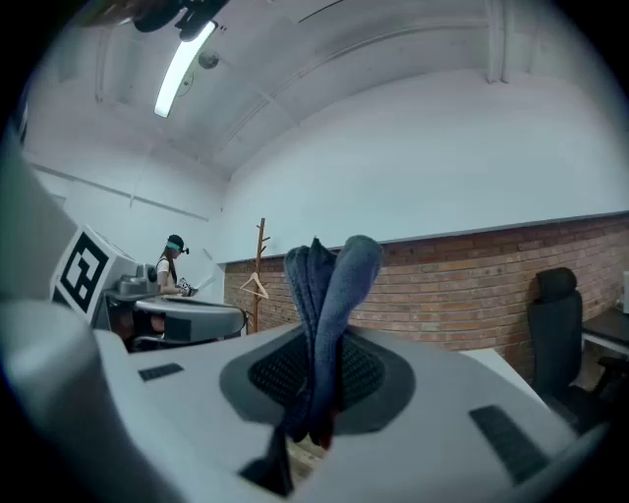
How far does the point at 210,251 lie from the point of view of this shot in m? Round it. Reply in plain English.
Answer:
Somewhere near 2.13 m.
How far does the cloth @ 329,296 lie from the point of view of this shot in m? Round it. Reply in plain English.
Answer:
Somewhere near 0.10 m.
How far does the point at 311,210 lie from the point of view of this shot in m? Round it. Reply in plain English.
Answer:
Somewhere near 1.17 m.
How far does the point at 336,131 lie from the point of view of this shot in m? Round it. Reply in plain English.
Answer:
Somewhere near 1.19 m.
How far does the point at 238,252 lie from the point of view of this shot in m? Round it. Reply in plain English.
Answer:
Somewhere near 1.72 m.
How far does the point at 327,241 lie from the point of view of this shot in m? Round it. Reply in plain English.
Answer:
Somewhere near 1.03 m.
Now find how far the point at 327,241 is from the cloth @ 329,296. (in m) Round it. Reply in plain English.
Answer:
Around 0.94 m.
